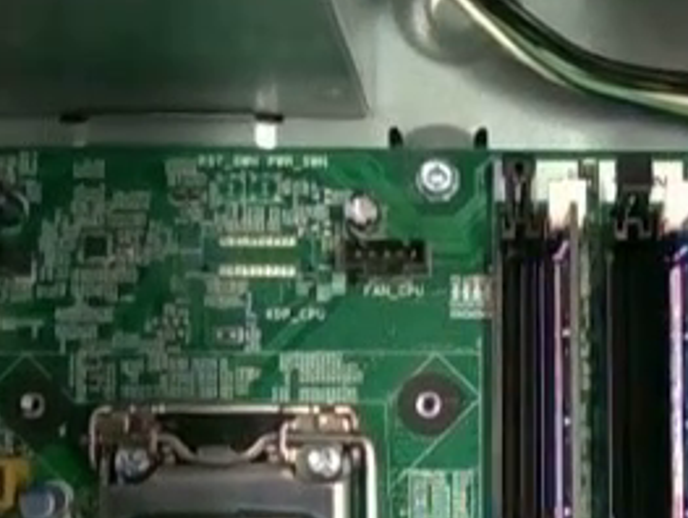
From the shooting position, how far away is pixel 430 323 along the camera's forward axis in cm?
19.9

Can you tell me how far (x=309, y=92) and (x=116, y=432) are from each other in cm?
7.3

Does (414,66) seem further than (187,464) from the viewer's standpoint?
Yes

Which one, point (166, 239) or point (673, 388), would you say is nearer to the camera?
point (673, 388)

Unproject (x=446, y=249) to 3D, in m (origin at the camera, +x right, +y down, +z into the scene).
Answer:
(0.020, -0.002, 0.201)

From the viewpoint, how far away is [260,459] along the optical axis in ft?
0.647

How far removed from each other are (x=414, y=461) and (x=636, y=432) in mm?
42

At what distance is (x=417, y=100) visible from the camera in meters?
0.217

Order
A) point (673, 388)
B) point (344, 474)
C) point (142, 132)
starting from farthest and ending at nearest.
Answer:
point (142, 132) > point (344, 474) > point (673, 388)

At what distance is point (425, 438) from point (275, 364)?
3.2cm

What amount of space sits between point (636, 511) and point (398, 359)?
0.175 feet

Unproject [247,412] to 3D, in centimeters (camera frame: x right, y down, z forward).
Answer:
(-1.8, 2.9, 19.8)

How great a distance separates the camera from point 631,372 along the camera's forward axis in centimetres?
18.6

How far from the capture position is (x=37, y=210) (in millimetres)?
213

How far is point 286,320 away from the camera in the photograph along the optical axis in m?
0.203

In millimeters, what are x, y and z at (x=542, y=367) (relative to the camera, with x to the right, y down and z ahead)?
(37, 20, 193)

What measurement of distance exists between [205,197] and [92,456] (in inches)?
2.10

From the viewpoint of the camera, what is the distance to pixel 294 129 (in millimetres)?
216

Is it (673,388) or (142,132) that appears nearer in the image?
(673,388)

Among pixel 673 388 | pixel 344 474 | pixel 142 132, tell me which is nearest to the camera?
pixel 673 388

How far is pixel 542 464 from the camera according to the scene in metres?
0.190

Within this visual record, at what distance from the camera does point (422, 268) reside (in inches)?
7.85
